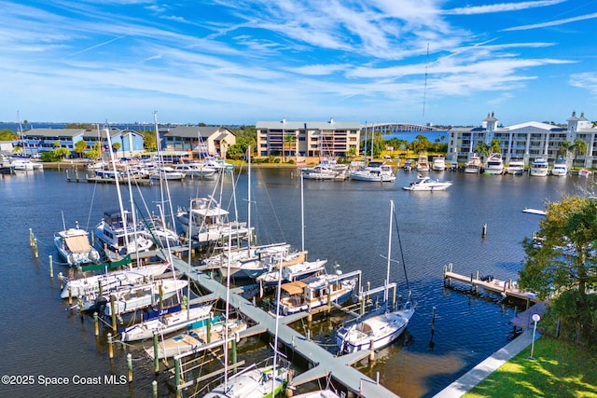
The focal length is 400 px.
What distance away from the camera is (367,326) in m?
27.9

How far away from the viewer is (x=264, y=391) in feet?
71.2

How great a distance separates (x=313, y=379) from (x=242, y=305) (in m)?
10.3

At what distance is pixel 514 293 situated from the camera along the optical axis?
35344 mm

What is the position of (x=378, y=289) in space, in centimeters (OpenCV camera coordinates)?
(655, 743, 3306)

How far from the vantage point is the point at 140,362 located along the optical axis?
26.7m

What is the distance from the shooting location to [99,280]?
3438cm

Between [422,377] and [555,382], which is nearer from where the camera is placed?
[555,382]

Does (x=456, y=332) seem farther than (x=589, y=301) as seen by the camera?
Yes

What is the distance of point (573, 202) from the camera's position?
2572cm

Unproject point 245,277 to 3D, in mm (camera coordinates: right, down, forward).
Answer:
(-5310, 7895, 40594)

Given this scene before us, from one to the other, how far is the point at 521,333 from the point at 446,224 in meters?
36.6

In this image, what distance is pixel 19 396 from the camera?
2330 cm

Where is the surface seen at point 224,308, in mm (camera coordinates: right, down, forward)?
(-6189, 9109, 33625)

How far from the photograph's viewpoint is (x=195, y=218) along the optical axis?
5316 centimetres

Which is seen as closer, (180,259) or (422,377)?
(422,377)

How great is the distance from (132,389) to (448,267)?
3212 cm

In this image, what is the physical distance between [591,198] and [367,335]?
16002 millimetres

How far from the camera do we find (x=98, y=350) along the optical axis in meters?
28.0

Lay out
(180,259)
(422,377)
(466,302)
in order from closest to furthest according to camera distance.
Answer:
(422,377) → (466,302) → (180,259)

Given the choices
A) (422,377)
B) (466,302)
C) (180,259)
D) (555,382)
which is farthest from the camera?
(180,259)

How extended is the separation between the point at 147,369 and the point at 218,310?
26.5ft

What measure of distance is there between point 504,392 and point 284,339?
1346 centimetres
